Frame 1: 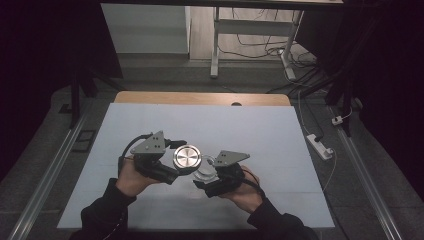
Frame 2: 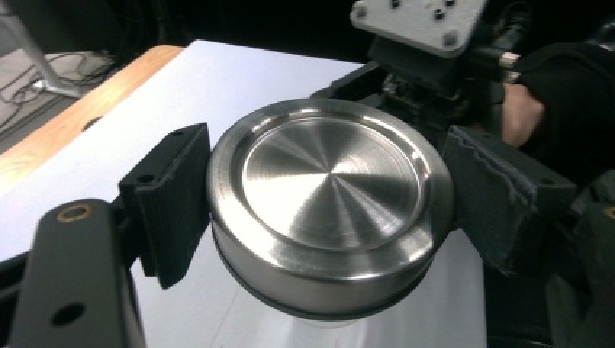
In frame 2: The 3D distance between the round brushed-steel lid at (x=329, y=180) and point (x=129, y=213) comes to 5.2cm.
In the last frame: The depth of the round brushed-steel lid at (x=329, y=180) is 9.1cm.
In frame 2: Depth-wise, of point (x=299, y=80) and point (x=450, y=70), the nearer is point (x=450, y=70).
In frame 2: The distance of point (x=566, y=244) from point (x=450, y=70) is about 9.7cm.
